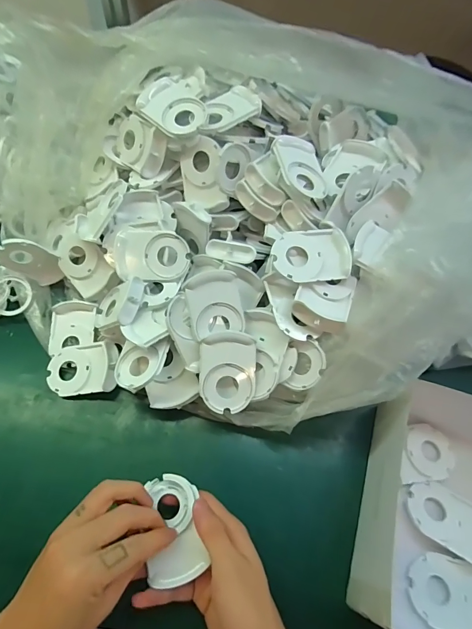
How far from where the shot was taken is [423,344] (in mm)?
321

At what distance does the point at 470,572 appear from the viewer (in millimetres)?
327

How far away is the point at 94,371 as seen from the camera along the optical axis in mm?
404

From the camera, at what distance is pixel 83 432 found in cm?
38.7

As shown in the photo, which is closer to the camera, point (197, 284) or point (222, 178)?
point (197, 284)

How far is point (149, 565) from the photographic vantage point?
0.982ft

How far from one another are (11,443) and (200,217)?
1.057 ft

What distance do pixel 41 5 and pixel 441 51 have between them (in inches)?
71.16

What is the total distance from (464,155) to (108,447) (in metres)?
0.53

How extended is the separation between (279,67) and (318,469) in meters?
0.47

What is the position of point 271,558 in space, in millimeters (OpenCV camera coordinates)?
(35, 240, 344)

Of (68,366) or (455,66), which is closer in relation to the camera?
(68,366)

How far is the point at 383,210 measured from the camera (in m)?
0.38

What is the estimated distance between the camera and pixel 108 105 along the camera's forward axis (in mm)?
434

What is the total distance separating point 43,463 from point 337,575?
315 mm

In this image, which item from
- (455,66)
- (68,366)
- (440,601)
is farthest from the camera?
(455,66)

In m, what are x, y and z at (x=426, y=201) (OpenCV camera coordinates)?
(0.208, -0.123, 0.384)

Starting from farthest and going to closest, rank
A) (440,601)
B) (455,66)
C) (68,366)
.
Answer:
(455,66), (68,366), (440,601)

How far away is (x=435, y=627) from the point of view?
12.24 inches

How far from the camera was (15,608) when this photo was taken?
0.830ft

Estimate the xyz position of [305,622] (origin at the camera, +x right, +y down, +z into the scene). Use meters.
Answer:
(0.062, 0.276, 0.313)

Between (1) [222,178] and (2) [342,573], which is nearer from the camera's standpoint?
(2) [342,573]

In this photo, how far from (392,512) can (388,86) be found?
44.7cm
